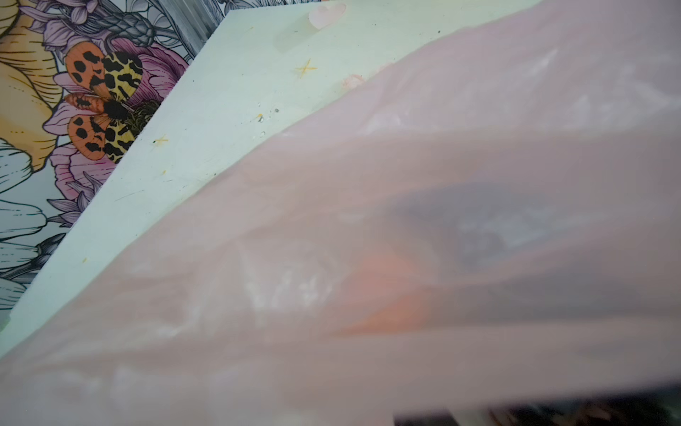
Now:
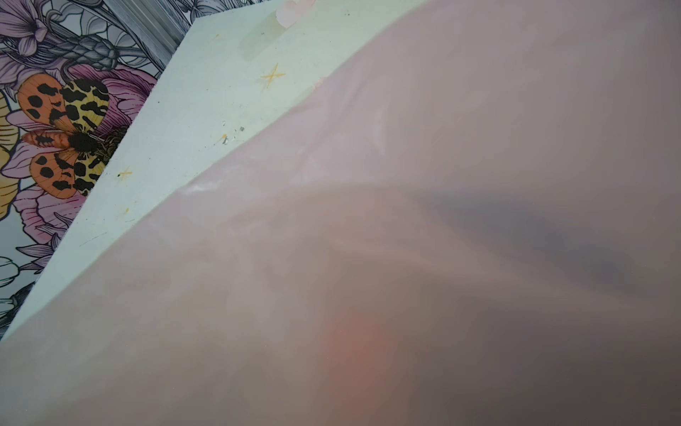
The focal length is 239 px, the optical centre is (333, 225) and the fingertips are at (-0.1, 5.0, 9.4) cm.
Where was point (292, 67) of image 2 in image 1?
[324, 63]
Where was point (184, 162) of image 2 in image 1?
[221, 135]
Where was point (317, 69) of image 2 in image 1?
[347, 67]
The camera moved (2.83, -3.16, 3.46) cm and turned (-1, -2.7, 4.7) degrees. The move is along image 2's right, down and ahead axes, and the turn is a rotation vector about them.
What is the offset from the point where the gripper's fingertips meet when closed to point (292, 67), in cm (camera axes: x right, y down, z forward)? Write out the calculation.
In image 1: (324, 63)
Lens distortion: small
With the camera's turn undone = (324, 63) rotated by (1, 2.7, -4.7) degrees = (322, 58)
Parallax in x = 322 − 292 = 30 px
Pixels from centre = 322 − 333 = -11 px
Depth = (focal length × move right − pixels from centre × move ahead) / parallax = (239 × 2.83 − (-11) × 3.46) / 30 = (676.37 − (-38.06)) / 30 = 714.43 / 30 = 23.8 cm
Right of the camera ≈ -4.1 cm
Down from the camera ≈ -14.7 cm
Offset = (right, down, depth) − fingertips = (-4.1, -14.7, 23.8) − (-0.1, 5.0, 9.4) = (-4.0, -19.7, 14.4) cm
Between the fingers? no
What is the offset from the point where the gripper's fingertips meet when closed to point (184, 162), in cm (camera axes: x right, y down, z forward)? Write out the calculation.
In image 1: (221, 135)
Lens distortion: small
With the camera's turn undone = (221, 135) rotated by (1, 2.7, -4.7) degrees = (227, 141)
Parallax in x = 227 − 184 = 43 px
Pixels from centre = 227 − 333 = -106 px
Depth = (focal length × move right − pixels from centre × move ahead) / parallax = (239 × 2.83 − (-106) × 3.46) / 43 = (676.37 − (-366.76)) / 43 = 1043.13 / 43 = 24.3 cm
Right of the camera ≈ -15.2 cm
Down from the camera ≈ -6.0 cm
Offset = (right, down, depth) − fingertips = (-15.2, -6.0, 24.3) − (-0.1, 5.0, 9.4) = (-15.1, -11.0, 14.9) cm
Between the fingers? no
